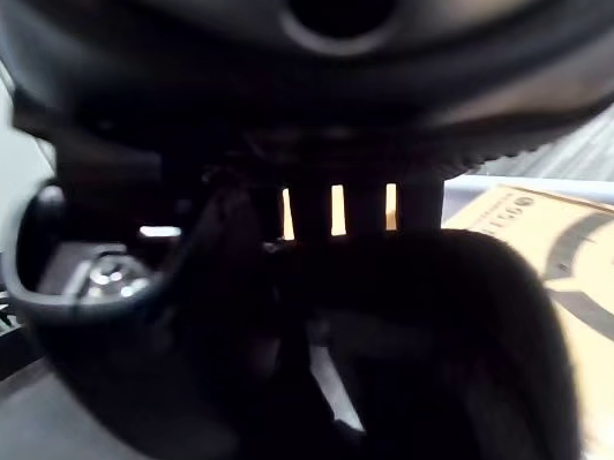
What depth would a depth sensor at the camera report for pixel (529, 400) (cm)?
~6.5 cm.
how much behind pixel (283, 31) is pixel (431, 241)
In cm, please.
~3.4 cm.
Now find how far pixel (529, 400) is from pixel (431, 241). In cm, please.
~3.6 cm.
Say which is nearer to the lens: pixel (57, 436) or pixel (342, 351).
Pixel (342, 351).
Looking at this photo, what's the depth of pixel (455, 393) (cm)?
~6.3 cm.
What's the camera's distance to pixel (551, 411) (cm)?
~7.0 cm.
